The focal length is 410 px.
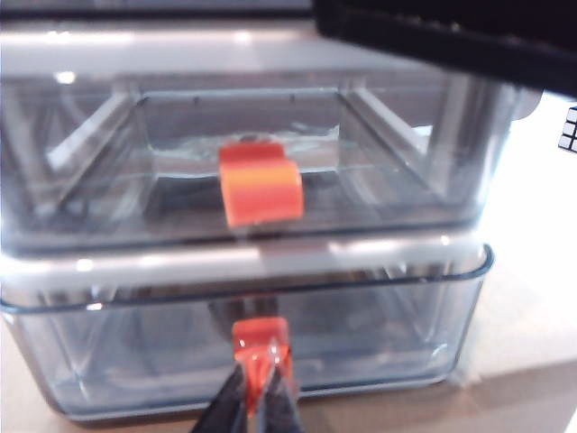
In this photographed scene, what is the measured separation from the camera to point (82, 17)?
0.07 meters

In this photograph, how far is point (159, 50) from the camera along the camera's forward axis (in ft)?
0.23

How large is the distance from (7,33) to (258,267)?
0.217 feet

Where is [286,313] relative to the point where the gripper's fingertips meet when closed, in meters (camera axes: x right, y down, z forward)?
(0.006, -0.010, 0.025)

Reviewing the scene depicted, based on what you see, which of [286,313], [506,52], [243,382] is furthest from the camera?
[286,313]

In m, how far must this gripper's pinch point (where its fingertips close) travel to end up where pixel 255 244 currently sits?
0.03

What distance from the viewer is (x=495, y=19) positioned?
66 millimetres

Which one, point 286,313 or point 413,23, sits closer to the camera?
point 413,23

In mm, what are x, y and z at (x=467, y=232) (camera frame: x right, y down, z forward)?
(46, 4, 110)

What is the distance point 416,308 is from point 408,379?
29mm

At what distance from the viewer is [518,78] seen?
0.06m

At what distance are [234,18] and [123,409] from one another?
11.8 centimetres

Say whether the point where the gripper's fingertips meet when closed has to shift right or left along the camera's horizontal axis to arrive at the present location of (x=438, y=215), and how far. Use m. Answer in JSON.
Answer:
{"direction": "right", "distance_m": 0.048}

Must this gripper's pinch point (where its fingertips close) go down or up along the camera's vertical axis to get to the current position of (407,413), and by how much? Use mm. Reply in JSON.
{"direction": "down", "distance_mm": 30}

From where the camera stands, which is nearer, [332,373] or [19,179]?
[19,179]

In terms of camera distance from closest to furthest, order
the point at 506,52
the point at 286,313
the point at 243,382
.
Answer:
the point at 506,52
the point at 243,382
the point at 286,313

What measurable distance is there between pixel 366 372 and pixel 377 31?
0.345 feet

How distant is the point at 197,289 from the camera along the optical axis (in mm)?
110

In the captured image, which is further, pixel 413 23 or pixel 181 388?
pixel 181 388

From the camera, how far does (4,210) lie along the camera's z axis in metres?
0.09

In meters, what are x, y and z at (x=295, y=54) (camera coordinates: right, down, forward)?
(0.000, -0.030, 0.076)

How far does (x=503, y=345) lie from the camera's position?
0.16 meters

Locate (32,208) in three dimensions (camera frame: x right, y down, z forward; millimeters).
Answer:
(-59, -2, 93)

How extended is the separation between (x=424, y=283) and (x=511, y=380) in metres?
0.06

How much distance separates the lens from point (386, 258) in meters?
0.11

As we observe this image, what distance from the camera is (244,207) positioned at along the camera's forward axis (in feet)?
0.28

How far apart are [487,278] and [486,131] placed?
0.11 meters
